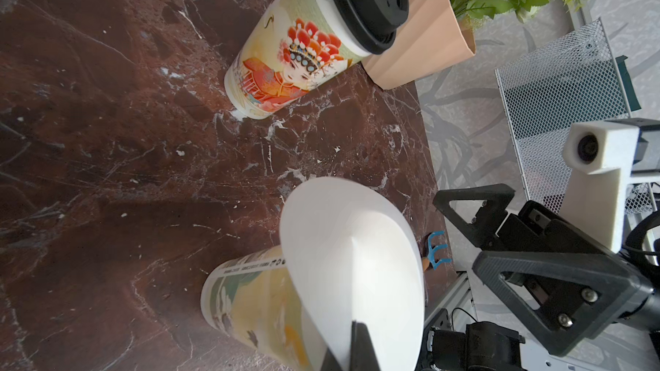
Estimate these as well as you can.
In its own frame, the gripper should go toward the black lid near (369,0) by 1.3 centimeters right and 12.3 centimeters up.
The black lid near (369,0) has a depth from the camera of 16.0 centimeters.
